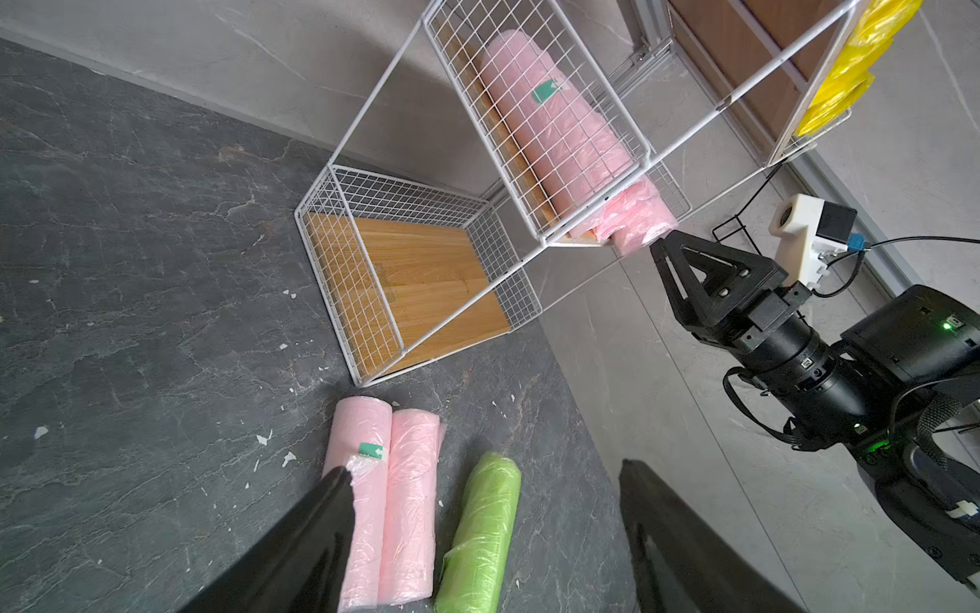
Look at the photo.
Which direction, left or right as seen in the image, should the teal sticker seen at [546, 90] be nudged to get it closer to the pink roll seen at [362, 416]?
left
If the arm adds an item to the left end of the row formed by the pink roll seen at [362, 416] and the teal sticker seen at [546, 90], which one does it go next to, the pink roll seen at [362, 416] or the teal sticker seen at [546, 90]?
the pink roll
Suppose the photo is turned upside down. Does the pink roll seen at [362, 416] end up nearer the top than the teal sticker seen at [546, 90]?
yes
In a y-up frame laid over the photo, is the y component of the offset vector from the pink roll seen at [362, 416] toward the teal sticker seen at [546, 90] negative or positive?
positive
